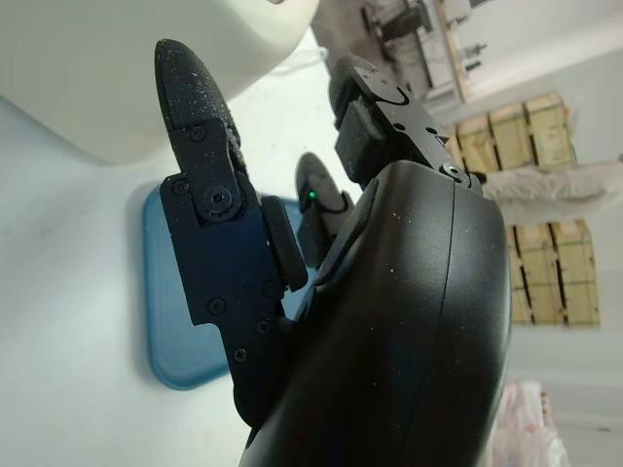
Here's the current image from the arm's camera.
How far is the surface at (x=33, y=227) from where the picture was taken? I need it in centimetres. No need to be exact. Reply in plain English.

About 17 centimetres from the camera.

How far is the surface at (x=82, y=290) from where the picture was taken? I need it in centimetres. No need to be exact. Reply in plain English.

About 18 centimetres from the camera.

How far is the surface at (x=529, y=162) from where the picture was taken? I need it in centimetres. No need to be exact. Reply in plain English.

About 313 centimetres from the camera.

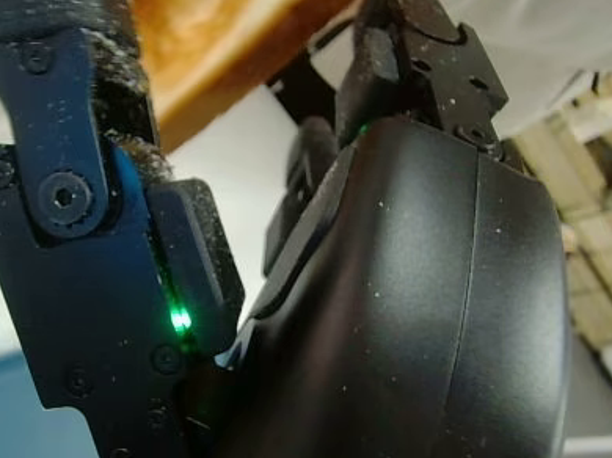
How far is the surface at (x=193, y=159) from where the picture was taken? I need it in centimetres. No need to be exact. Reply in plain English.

About 39 centimetres from the camera.

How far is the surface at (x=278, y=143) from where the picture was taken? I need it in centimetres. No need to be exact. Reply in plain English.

About 49 centimetres from the camera.

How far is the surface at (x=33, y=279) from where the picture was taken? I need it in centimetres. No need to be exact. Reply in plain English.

About 6 centimetres from the camera.

